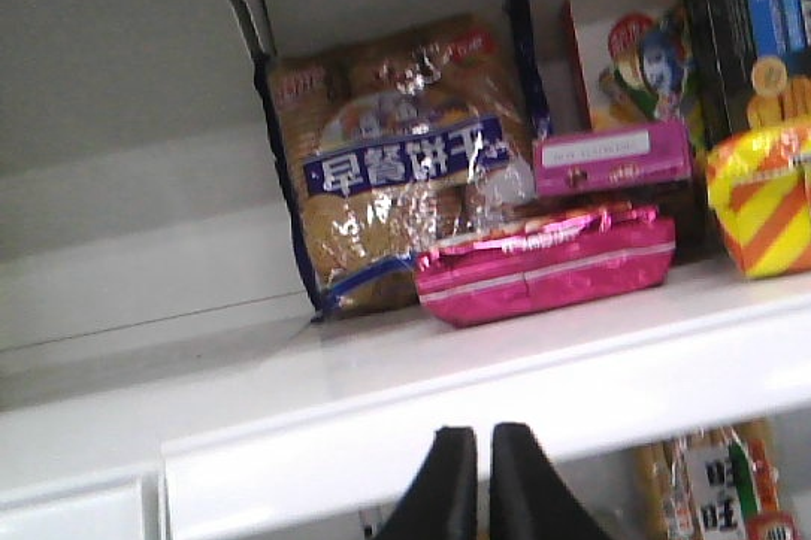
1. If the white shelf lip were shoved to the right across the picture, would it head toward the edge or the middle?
the edge
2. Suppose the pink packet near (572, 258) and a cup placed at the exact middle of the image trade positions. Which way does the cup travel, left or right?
right
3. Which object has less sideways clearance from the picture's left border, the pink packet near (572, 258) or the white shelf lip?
the pink packet
